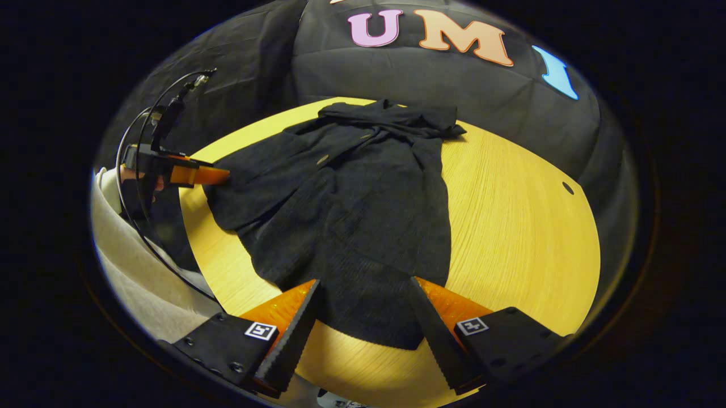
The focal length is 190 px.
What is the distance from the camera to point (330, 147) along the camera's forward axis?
305 millimetres

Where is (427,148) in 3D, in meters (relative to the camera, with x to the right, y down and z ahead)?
(0.134, -0.161, 0.316)

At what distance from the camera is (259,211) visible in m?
0.216

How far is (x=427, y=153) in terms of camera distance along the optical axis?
304 mm

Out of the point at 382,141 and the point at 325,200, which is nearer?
the point at 325,200

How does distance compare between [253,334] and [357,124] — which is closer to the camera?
[253,334]

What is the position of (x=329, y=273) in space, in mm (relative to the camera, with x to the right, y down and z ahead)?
(-27, 56, 169)

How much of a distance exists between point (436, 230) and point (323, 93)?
922 mm

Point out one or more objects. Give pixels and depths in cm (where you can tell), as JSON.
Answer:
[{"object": "garment", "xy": [351, 204], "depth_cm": 22.2}, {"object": "white sleeve", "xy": [130, 267]}]

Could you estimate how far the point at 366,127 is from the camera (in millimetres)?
361

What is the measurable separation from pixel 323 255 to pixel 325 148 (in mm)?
219

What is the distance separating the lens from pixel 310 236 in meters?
0.195

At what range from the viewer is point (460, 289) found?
0.164m

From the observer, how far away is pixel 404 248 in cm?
19.3

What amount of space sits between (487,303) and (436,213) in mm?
141

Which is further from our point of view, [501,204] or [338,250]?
[501,204]

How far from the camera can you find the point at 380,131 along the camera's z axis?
345 millimetres

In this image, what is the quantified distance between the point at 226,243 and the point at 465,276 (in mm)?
290
